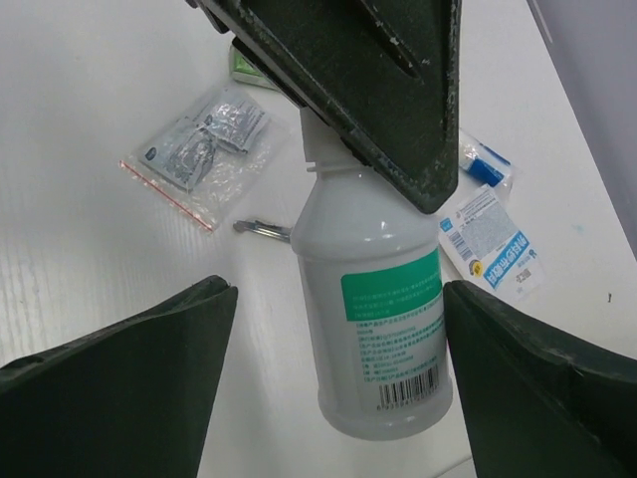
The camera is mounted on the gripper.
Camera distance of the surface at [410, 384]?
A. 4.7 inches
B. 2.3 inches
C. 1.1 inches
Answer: A.
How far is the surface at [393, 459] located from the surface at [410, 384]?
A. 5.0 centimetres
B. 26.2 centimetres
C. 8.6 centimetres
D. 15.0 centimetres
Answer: B.
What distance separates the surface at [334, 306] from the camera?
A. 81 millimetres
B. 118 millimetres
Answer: B.
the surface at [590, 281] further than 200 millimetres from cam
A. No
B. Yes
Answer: B.
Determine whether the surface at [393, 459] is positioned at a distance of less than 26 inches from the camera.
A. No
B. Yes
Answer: B.
